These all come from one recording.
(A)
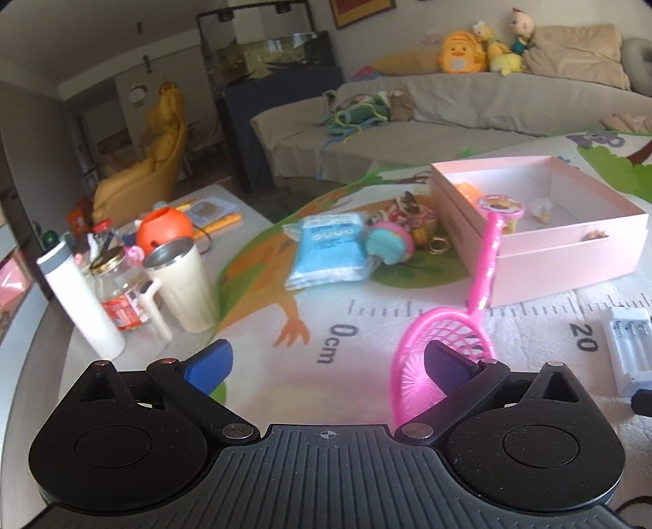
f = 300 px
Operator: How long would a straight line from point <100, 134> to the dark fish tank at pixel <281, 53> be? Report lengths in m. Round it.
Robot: 4.1 m
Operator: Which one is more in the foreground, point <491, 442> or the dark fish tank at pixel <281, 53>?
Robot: point <491, 442>
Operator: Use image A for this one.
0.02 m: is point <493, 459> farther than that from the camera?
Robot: yes
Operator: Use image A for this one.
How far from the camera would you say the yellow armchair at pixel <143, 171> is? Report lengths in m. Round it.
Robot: 1.6 m
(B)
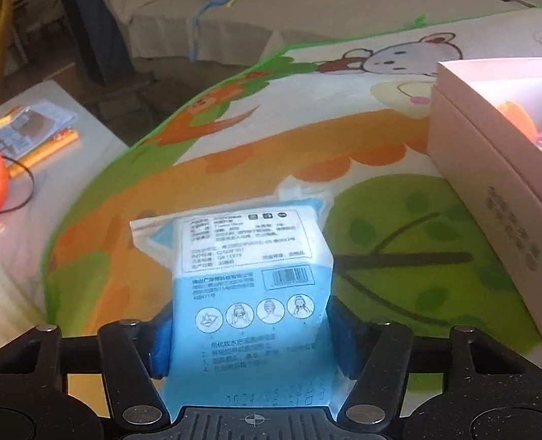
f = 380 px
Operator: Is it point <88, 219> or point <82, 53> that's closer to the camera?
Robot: point <88, 219>
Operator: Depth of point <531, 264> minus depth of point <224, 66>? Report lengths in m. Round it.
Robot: -1.0 m
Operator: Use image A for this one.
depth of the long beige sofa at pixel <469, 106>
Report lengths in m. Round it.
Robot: 1.2 m
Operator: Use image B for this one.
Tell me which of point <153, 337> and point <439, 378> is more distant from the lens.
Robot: point <439, 378>
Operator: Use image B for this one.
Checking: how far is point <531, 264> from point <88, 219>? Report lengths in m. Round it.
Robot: 0.4 m
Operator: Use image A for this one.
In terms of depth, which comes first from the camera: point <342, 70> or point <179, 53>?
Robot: point <342, 70>
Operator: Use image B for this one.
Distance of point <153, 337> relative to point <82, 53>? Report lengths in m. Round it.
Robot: 2.3 m
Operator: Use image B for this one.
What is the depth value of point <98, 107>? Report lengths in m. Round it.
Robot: 1.3 m
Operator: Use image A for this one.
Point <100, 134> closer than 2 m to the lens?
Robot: no
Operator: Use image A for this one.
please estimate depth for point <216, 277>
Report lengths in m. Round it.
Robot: 0.6 m
